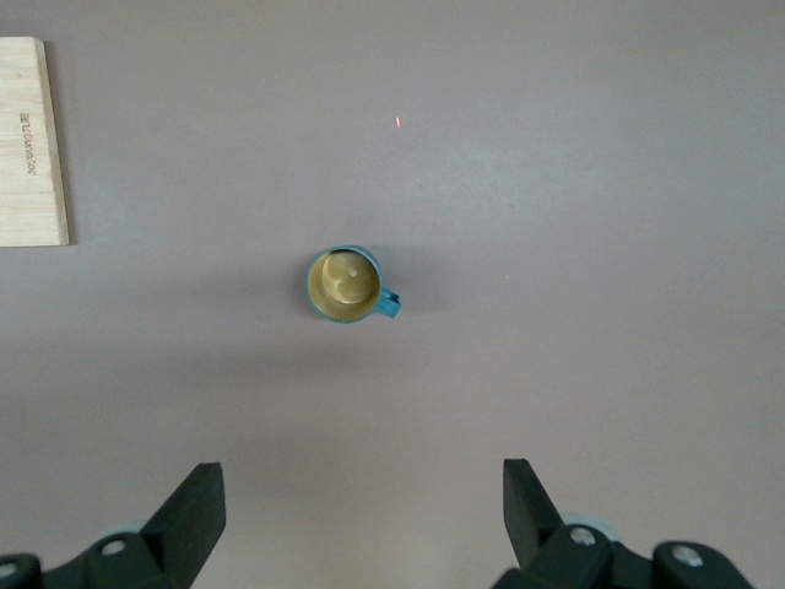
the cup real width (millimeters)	91
